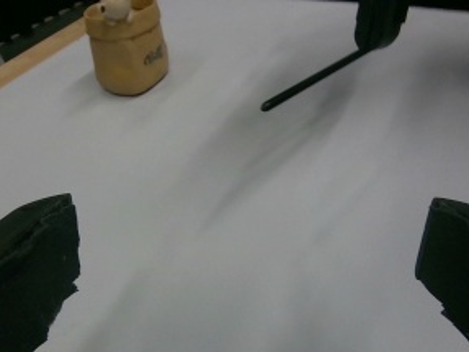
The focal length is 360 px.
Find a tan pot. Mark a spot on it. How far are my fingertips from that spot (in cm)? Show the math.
Where the fingertips would meet: at (244, 220), depth ≈ 11.4 cm
Tan pot: at (128, 45), depth ≈ 34.6 cm
Ahead = object depth - fingertip depth = 34.6 - 11.4 = 23.2 cm
Right of the fingertips ≈ -9.3 cm
Down from the fingertips ≈ -15.6 cm
Straight-line distance = √(ahead² + right² + down²) = √(23.2² + (-9.3)² + (-15.6)²) = 29.5 cm
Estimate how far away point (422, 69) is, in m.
0.370
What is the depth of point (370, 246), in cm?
23.1
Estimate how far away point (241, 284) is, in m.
0.220
